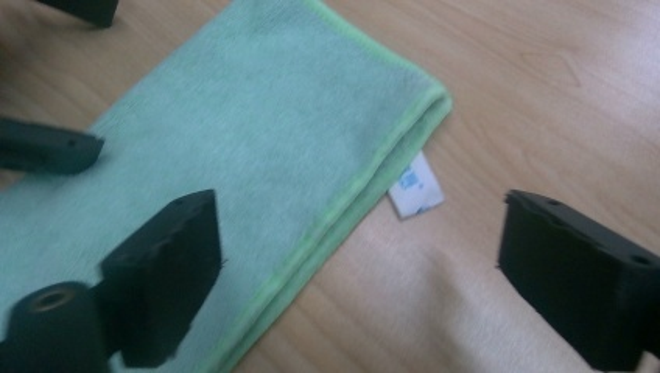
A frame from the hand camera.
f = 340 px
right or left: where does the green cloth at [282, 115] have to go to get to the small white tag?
Right.
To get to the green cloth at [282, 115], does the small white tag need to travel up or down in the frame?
Up.
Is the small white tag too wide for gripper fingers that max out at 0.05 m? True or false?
False.
